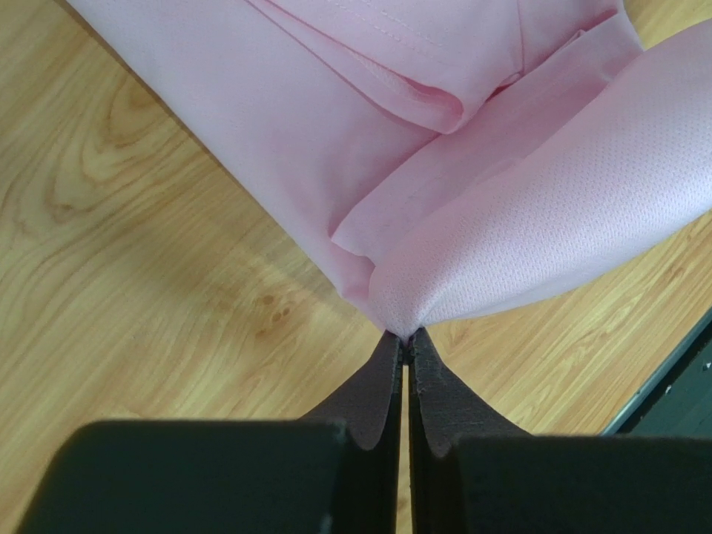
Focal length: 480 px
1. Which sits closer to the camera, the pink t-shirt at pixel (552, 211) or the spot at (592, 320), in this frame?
the pink t-shirt at pixel (552, 211)
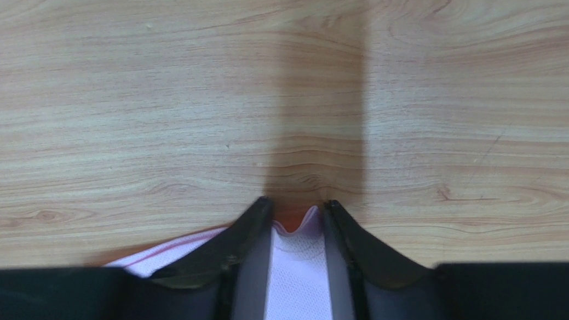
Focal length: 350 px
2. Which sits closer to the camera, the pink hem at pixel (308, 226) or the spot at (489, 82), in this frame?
the spot at (489, 82)
